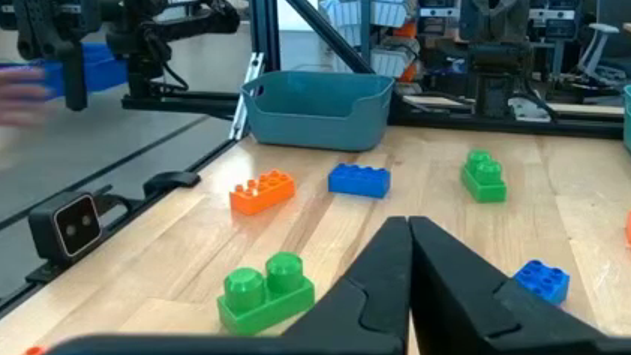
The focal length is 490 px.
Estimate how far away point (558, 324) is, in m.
0.060
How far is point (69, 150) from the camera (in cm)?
298.7
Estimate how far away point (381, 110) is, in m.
0.636
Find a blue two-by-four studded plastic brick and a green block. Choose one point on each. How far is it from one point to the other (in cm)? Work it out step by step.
Blue two-by-four studded plastic brick: pixel (354, 180), depth ≈ 51.4 cm
Green block: pixel (258, 301), depth ≈ 32.4 cm
Offset across the image ≈ 9.4 cm
Depth offset = 51.4 - 32.4 = 19.0 cm
Straight-line distance = √(offset across the image² + depth offset²) = √(9.4² + 19.0²) = 21.2 cm
